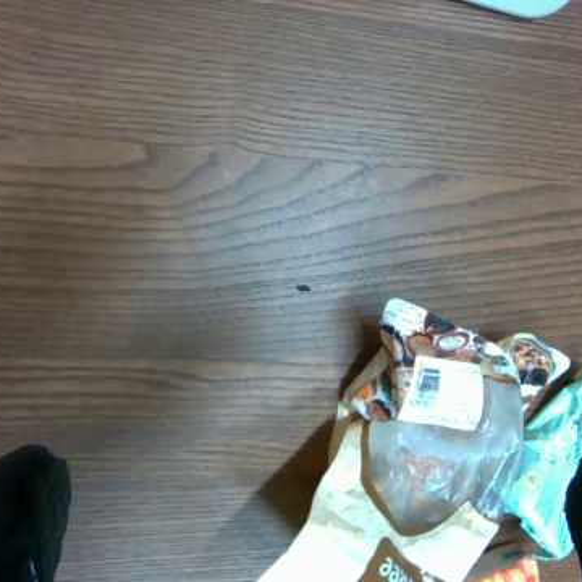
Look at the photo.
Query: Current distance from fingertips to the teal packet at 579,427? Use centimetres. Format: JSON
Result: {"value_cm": 31.5}
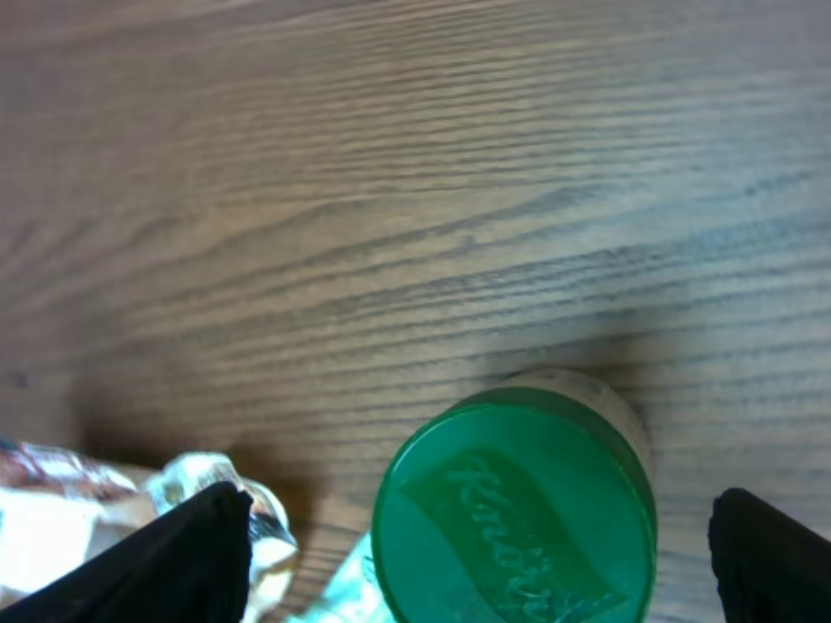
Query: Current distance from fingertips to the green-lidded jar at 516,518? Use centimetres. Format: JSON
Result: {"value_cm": 3.1}
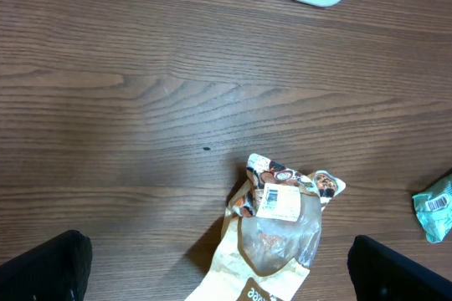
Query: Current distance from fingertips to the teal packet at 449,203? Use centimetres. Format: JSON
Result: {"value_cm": 43.1}
